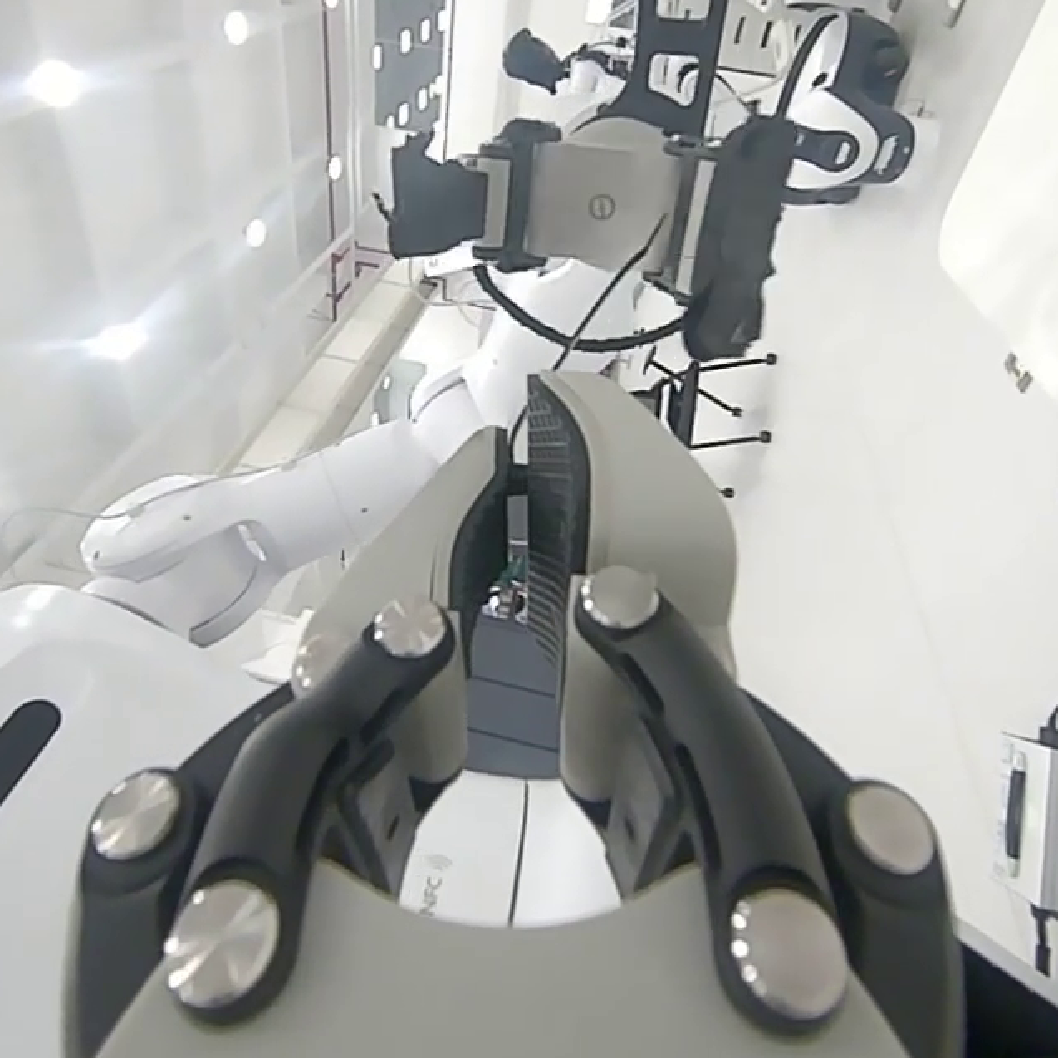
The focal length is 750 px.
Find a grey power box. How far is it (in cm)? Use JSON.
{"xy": [1042, 798], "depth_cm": 120.1}
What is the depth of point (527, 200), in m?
0.255
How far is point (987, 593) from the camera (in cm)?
158.1
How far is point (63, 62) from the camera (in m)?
4.683
